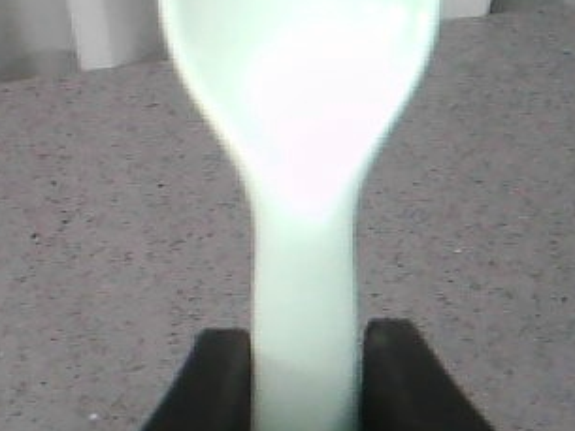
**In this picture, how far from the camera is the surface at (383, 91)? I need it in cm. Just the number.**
12.3

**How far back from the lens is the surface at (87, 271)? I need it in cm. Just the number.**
56.0

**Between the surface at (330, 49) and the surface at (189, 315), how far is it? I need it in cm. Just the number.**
43.1

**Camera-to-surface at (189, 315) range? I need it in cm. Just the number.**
54.3

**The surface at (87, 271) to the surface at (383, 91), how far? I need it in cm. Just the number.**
45.9

